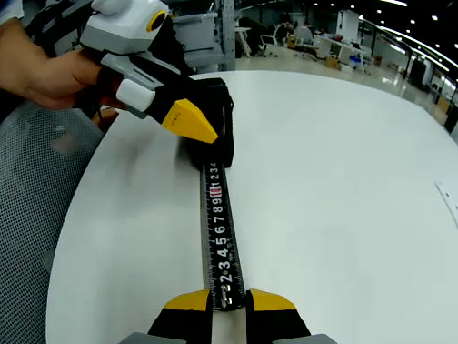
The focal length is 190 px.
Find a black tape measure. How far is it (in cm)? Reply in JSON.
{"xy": [221, 249], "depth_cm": 13.4}
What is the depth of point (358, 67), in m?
2.92
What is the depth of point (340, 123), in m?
0.28
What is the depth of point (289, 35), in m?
3.40
